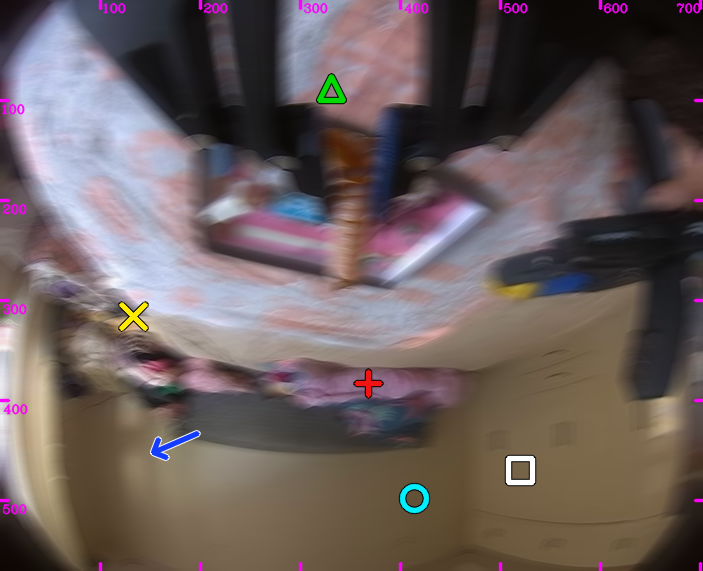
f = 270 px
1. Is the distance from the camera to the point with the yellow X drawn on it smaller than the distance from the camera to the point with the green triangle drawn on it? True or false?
False
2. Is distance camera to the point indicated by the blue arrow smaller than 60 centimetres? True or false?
False
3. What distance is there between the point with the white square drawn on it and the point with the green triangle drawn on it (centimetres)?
297 centimetres
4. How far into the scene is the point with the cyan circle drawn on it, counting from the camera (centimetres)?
197 centimetres
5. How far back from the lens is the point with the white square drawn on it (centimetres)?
173 centimetres
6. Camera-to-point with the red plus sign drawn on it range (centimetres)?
138 centimetres
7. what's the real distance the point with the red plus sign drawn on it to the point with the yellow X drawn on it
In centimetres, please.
137 centimetres
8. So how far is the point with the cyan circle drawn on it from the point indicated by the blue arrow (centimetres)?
243 centimetres
